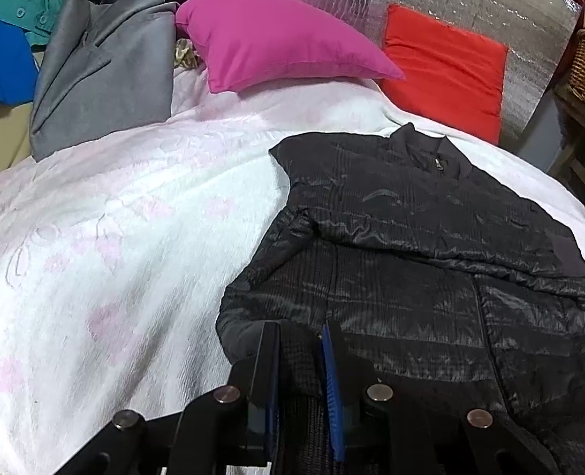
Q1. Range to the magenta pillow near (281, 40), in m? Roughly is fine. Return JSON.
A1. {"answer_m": 0.44}

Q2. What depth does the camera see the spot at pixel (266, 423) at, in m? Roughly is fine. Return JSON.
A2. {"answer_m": 0.07}

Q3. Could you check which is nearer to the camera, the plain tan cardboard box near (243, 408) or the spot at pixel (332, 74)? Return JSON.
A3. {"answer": null}

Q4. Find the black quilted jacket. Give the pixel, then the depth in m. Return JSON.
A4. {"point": [431, 265], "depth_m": 0.33}

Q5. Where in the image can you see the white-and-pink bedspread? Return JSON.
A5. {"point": [83, 254]}

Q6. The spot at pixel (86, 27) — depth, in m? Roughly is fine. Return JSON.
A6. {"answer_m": 0.44}

